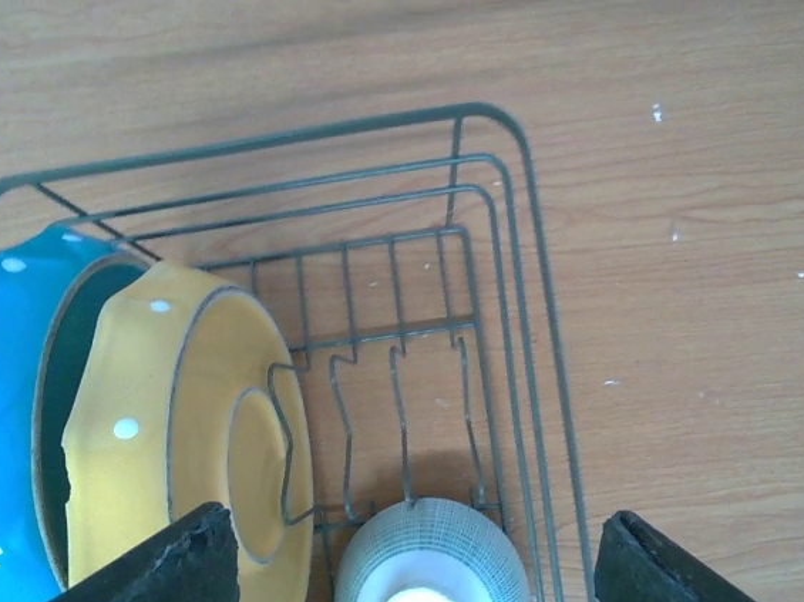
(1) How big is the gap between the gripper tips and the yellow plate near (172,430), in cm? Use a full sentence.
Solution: Measured from the fingertips, the yellow plate near (172,430) is 11.3 cm away.
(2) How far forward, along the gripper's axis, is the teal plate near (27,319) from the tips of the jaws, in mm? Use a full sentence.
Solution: For the fingertips to be even with the teal plate near (27,319), the arm must advance 97 mm.
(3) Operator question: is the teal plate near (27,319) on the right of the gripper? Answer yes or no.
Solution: no
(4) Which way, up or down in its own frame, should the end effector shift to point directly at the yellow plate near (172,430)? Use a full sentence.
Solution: To aim directly at the yellow plate near (172,430), the end effector must shift, in its own frame, down.
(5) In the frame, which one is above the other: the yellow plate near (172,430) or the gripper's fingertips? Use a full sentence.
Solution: In the frame, the yellow plate near (172,430) is above the gripper's fingertips.
